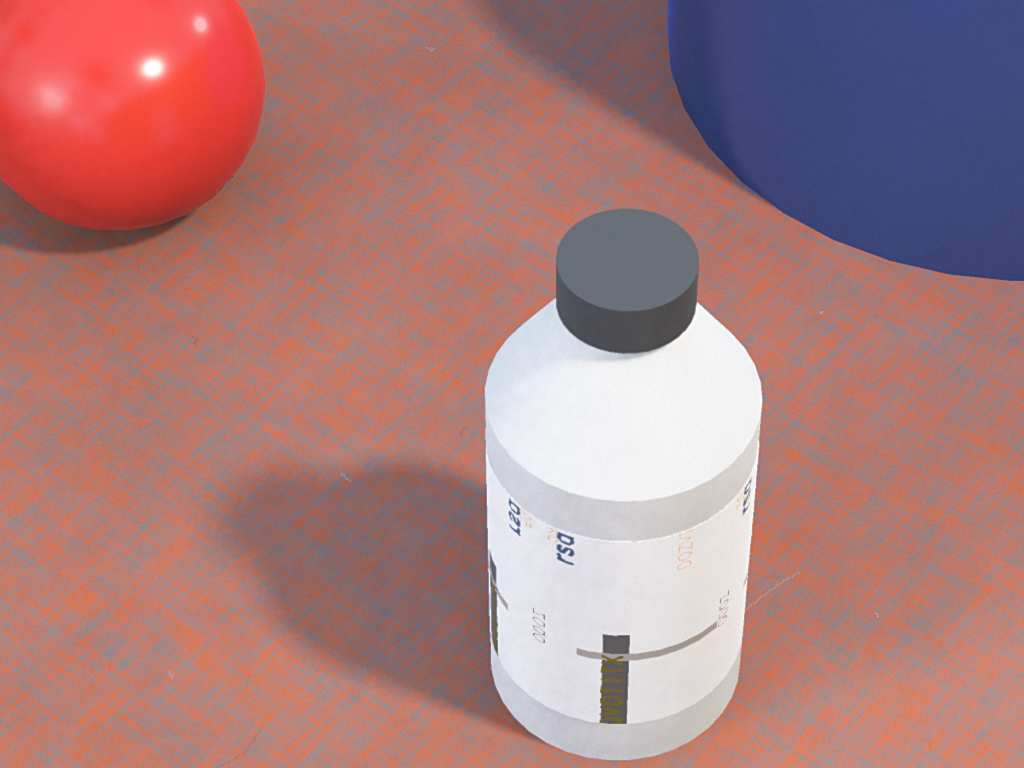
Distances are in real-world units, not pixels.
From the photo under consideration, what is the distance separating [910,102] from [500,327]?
0.411ft

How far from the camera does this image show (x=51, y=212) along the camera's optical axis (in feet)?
2.59

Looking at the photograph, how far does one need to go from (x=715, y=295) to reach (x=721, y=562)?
0.515ft

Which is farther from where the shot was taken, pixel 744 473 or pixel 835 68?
pixel 835 68

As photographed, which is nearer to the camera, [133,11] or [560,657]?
[560,657]

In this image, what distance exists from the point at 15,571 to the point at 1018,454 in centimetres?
25.9

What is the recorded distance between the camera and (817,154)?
79.1 centimetres

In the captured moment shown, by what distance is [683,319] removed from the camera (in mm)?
611

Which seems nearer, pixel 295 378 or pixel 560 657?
pixel 560 657

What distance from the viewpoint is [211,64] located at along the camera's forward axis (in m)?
0.77

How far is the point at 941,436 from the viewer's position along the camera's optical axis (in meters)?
0.76

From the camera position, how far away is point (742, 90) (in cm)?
80.0

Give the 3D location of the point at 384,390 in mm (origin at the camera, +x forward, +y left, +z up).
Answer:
(774, 34, -2)

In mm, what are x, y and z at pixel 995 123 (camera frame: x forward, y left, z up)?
(755, -125, 67)

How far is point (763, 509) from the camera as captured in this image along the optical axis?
746 mm

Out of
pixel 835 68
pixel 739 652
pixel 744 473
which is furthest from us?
pixel 835 68

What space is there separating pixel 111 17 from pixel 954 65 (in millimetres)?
219

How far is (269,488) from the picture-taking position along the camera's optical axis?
752 millimetres

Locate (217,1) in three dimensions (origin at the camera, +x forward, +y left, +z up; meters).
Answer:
(0.782, 0.079, 0.103)

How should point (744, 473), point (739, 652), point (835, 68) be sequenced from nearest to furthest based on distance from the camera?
point (744, 473) → point (739, 652) → point (835, 68)

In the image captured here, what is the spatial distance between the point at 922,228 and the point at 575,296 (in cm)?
21.2

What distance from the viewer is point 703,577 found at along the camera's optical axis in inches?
25.64

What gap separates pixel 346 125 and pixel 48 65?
0.358ft
